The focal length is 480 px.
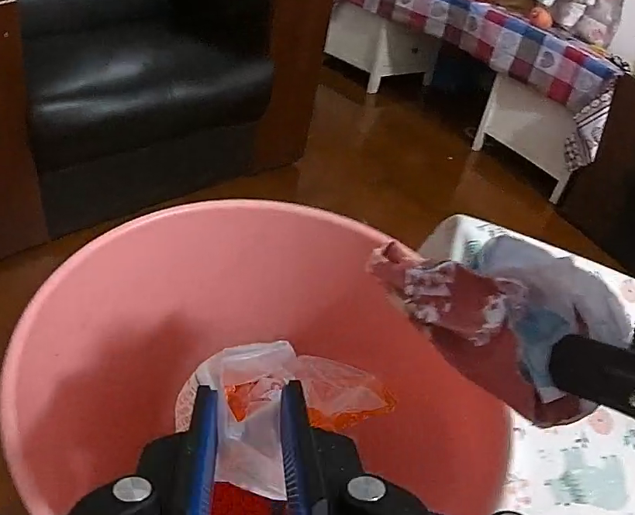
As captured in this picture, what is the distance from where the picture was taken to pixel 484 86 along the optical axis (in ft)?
6.757

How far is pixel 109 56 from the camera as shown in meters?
0.911

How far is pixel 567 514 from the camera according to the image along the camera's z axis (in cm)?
20.2

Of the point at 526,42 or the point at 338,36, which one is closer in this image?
the point at 526,42

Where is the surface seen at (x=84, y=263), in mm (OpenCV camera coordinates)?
(-115, 2, 217)

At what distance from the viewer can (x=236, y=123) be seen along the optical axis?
3.501 feet

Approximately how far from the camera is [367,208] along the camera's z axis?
50.03 inches

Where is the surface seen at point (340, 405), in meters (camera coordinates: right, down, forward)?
(0.009, 0.051, 0.159)

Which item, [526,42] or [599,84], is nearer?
[599,84]

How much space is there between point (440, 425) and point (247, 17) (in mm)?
1033

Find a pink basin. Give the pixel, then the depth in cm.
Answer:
[108,324], 24.3 cm

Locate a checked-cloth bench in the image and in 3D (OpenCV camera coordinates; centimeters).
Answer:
(480, 22), at (58.5, -80.6, 144.2)

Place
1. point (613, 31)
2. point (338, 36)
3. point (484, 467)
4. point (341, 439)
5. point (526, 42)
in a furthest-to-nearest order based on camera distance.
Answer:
point (338, 36)
point (613, 31)
point (526, 42)
point (484, 467)
point (341, 439)

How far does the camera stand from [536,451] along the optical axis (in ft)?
0.750

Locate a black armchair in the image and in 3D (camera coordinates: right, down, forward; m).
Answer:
(123, 60), at (-0.400, -0.428, 0.898)

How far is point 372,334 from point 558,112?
1.470 m

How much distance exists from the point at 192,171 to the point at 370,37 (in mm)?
1165

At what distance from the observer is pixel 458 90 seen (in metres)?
2.135

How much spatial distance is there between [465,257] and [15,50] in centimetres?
74.9

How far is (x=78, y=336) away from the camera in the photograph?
0.724ft
